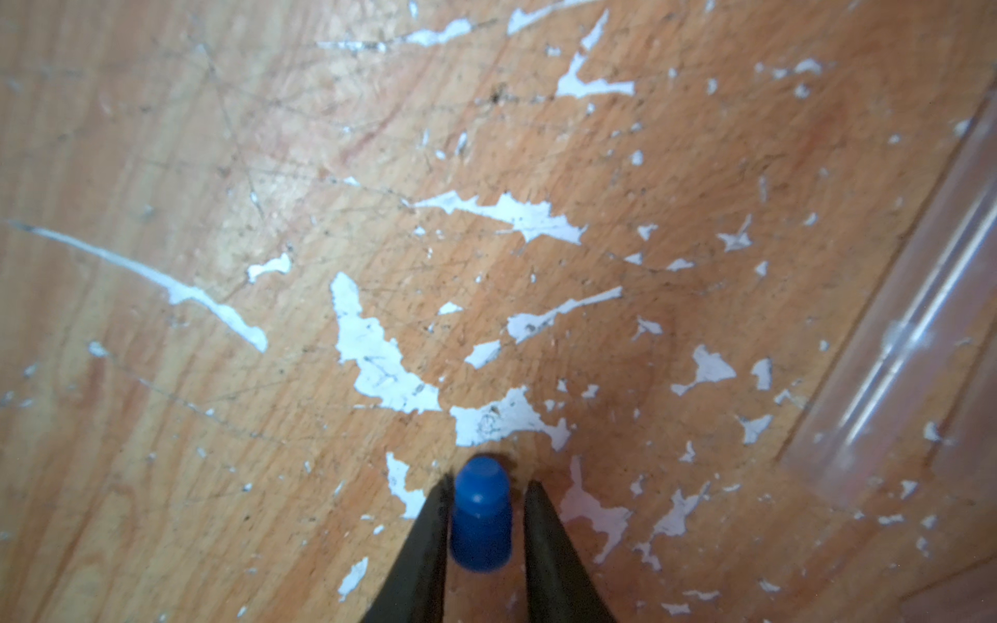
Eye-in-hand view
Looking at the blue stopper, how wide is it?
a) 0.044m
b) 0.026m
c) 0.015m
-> c
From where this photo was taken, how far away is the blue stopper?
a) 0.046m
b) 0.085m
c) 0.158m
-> b
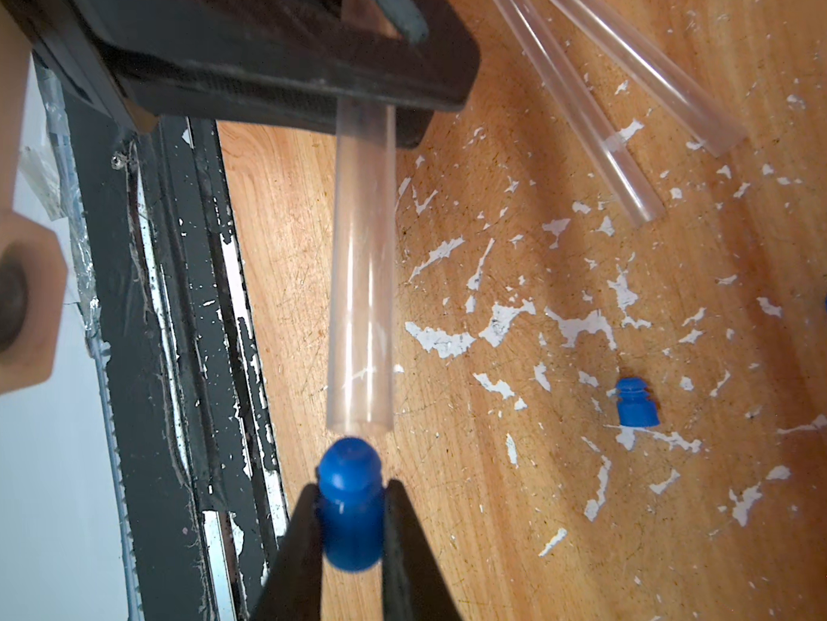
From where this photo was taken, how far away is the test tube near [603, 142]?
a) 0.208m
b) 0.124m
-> a
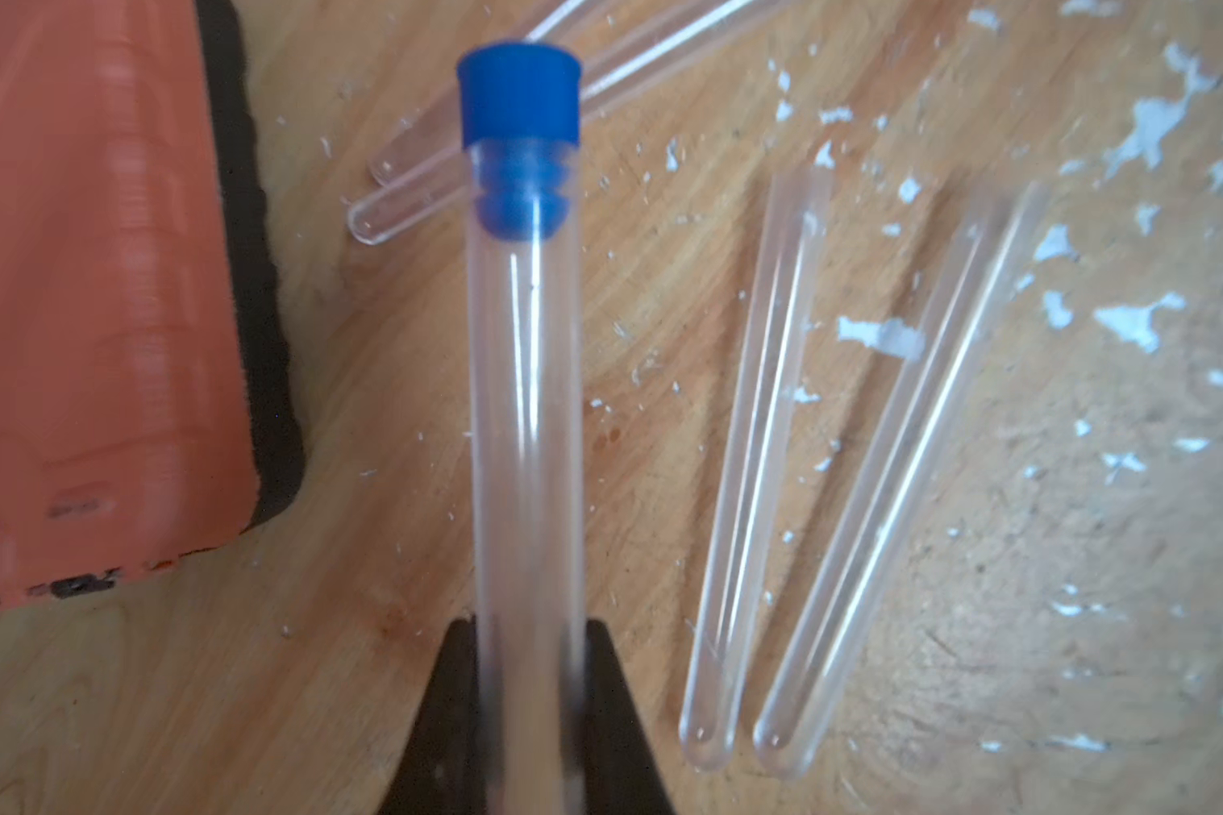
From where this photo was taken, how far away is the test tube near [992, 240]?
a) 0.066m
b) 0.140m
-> b
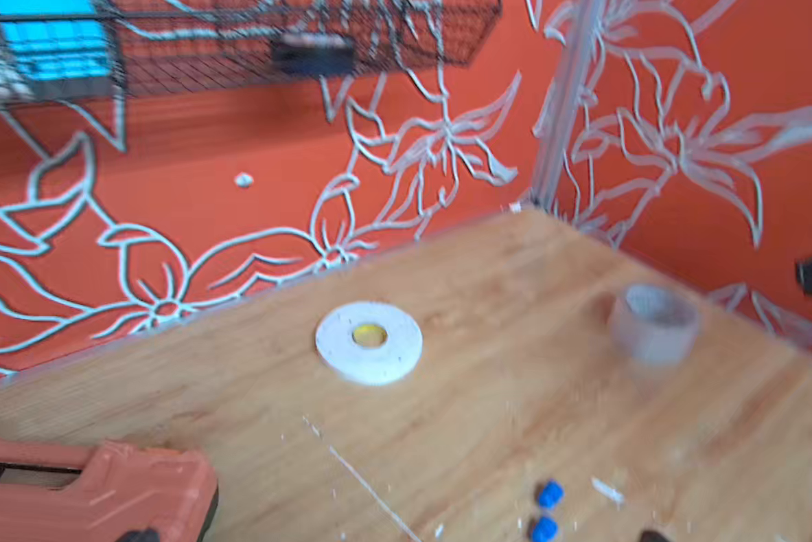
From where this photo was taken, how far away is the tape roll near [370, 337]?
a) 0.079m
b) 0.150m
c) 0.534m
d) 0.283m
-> c
